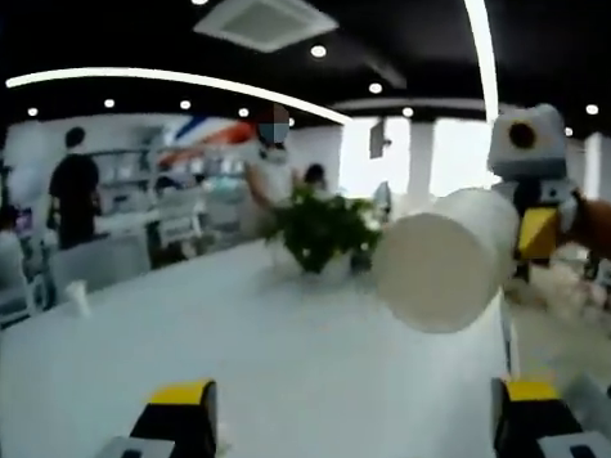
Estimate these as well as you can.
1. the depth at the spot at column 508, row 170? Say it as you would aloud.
One hundred ninety-six millimetres.
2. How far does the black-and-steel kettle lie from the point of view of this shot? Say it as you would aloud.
No black-and-steel kettle in view.
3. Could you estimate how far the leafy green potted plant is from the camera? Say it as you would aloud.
Seven hundred sixty millimetres.
